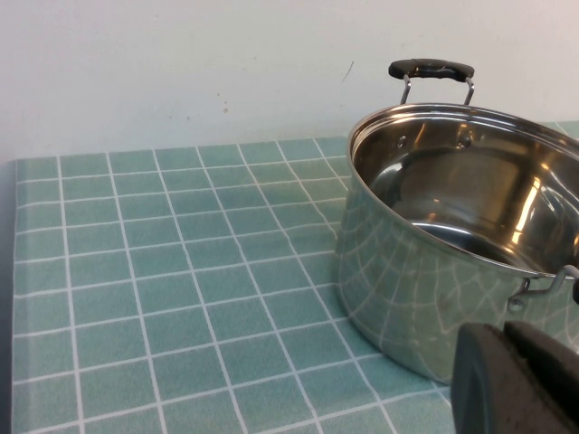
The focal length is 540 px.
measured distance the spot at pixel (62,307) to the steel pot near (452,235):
36 centimeters
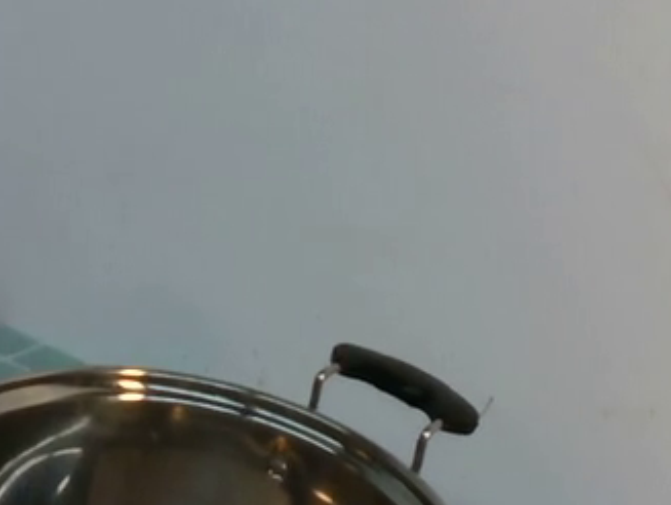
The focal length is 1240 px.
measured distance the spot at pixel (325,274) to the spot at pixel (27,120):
24 centimeters
